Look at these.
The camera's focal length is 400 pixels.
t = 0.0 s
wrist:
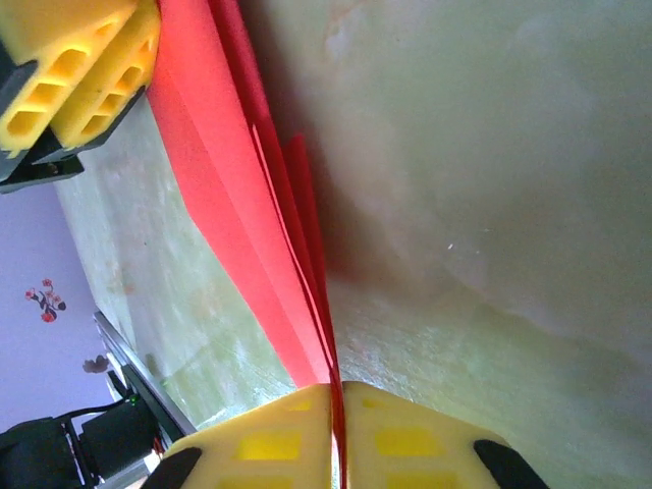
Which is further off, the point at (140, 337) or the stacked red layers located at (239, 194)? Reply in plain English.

Comparing the point at (140, 337) with the stacked red layers located at (239, 194), the object at greater depth is the point at (140, 337).

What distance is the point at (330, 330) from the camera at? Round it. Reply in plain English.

The estimated depth of the point at (330, 330) from the camera is 9 cm.

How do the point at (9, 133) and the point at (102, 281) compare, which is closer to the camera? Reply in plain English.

Of the point at (9, 133) and the point at (102, 281), the shallower in depth is the point at (9, 133).

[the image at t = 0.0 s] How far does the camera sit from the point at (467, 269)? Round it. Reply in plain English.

The point at (467, 269) sits 7 cm from the camera.

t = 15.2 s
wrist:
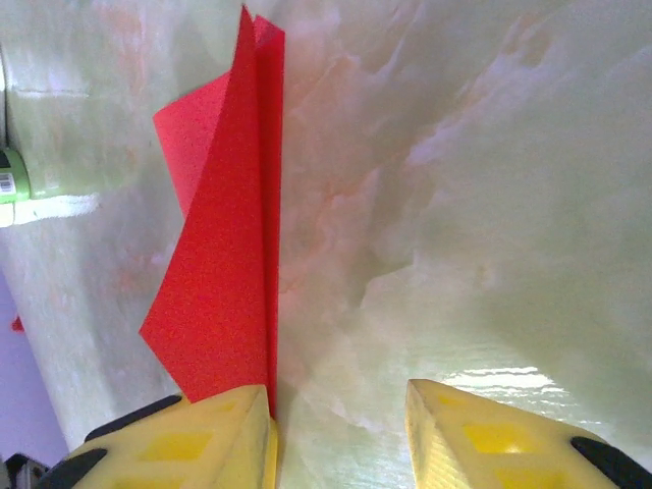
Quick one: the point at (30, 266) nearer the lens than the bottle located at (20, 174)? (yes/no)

No

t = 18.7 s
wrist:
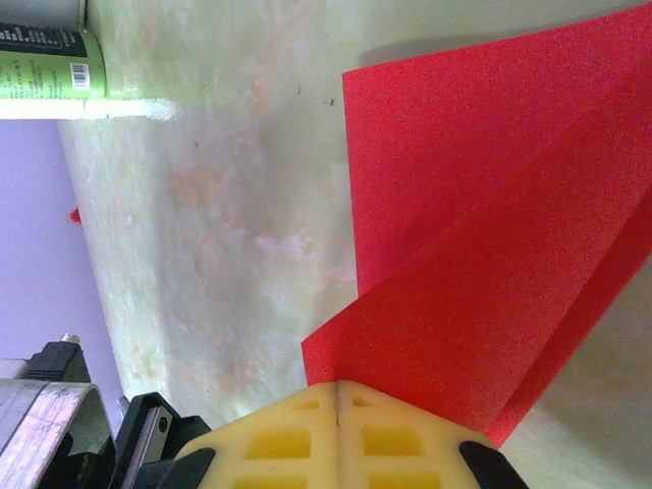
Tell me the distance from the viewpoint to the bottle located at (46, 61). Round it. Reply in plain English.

The range from the camera to the bottle located at (46, 61) is 28 cm.

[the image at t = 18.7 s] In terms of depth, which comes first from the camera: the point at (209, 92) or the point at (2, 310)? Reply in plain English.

Of the point at (209, 92) and the point at (2, 310), nearest the camera position is the point at (209, 92).

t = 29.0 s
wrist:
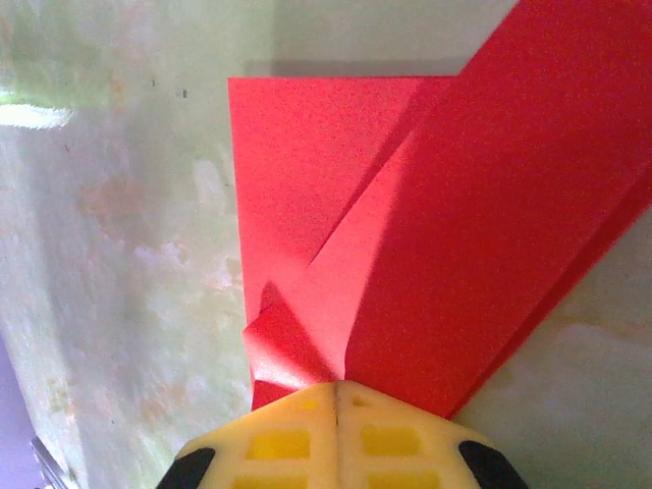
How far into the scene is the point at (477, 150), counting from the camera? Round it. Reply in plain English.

From the viewpoint of this photo, the point at (477, 150) is 6 cm away.

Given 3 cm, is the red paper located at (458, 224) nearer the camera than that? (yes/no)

No

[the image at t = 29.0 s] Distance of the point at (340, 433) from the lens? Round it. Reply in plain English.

Along the camera's viewing axis, the point at (340, 433) is 7 cm out.

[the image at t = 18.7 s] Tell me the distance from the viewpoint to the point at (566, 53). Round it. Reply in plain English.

From the lens, the point at (566, 53) is about 7 cm away.

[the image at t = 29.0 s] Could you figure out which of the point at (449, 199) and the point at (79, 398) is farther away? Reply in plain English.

Of the pair the point at (449, 199) and the point at (79, 398), the one farther out is the point at (79, 398).

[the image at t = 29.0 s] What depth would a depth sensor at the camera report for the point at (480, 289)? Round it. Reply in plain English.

From the lens, the point at (480, 289) is about 6 cm away.

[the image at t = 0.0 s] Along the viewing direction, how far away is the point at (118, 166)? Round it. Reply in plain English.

The distance between the lens and the point at (118, 166) is 24 cm.

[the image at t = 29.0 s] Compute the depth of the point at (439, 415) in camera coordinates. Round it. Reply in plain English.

The distance between the lens and the point at (439, 415) is 7 cm.

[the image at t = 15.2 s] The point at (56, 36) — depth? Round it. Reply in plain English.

The camera sees the point at (56, 36) at a depth of 24 cm.

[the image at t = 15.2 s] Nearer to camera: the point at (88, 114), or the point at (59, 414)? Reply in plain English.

Of the point at (59, 414) and the point at (88, 114), the one nearer the lens is the point at (88, 114).

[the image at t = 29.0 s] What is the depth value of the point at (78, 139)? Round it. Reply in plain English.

Seen from the camera, the point at (78, 139) lies at a depth of 17 cm.

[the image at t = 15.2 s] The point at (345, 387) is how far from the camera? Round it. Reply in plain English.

Along the camera's viewing axis, the point at (345, 387) is 14 cm out.

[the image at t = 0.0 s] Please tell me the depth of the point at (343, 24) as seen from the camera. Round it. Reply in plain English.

Measured from the camera, the point at (343, 24) is 8 cm away.

